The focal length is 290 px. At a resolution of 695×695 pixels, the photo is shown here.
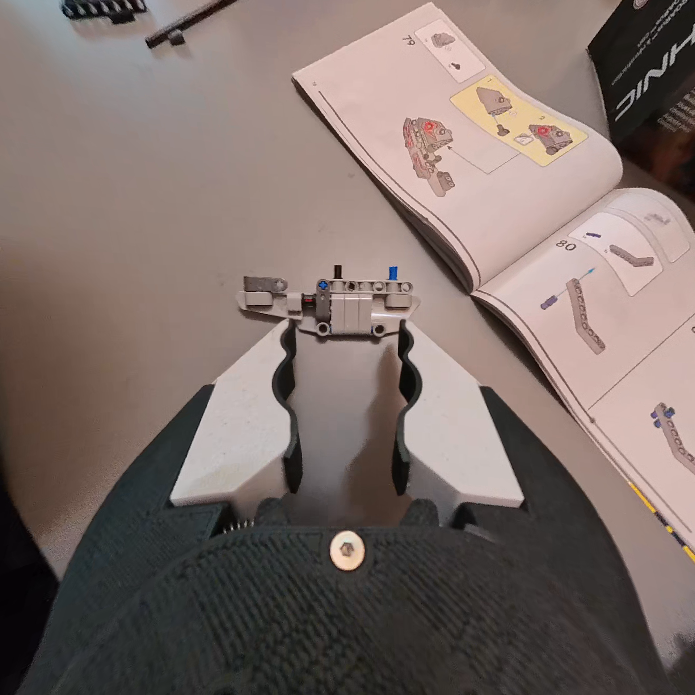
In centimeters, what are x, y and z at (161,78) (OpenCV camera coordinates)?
(-12.8, -18.5, 20.1)

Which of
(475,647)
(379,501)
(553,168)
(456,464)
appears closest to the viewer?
(475,647)

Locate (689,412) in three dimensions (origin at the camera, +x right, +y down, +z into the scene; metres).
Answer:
(0.201, 0.038, 0.171)

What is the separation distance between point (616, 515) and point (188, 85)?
37.8 centimetres

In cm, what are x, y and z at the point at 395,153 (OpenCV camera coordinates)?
(3.2, -12.9, 19.3)

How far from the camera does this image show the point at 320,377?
16.9 centimetres

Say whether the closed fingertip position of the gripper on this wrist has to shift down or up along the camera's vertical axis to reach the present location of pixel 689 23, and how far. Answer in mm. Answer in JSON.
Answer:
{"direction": "up", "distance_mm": 162}

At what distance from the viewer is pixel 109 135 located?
0.19 metres

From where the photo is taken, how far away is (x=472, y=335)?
6.96 inches

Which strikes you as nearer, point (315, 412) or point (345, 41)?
point (315, 412)

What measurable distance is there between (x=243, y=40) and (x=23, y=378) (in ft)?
0.87

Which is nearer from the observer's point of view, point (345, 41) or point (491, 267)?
point (491, 267)

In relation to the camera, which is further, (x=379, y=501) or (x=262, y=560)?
(x=379, y=501)

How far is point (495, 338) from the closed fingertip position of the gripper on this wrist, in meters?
0.09

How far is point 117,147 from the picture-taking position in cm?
19.0

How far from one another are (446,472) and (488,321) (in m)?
0.14

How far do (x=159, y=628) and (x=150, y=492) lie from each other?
0.089 ft

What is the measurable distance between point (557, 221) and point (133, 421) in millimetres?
276

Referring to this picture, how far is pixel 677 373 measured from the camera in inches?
6.89

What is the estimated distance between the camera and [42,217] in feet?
0.59

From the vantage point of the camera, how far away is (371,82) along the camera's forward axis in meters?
0.20

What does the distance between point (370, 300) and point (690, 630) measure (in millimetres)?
240

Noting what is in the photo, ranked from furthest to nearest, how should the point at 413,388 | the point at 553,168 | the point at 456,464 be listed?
the point at 553,168 > the point at 413,388 > the point at 456,464

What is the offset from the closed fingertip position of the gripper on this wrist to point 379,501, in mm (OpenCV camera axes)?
(17, 98, 6)

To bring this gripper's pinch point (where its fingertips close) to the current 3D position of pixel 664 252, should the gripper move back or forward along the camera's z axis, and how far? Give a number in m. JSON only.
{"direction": "forward", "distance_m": 0.020}

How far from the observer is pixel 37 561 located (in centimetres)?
14.6

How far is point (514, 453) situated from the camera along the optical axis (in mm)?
71
